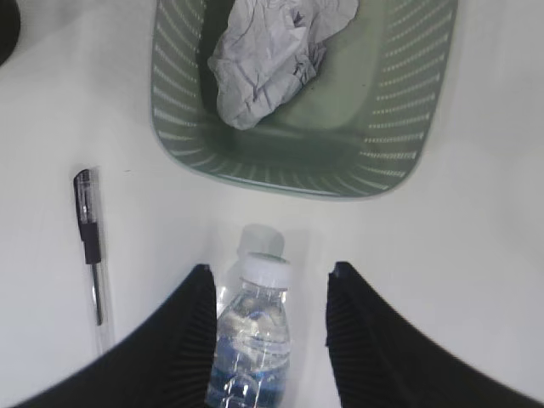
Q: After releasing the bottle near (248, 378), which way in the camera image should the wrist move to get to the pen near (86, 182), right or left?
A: Left
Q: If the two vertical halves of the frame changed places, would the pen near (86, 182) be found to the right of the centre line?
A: Yes
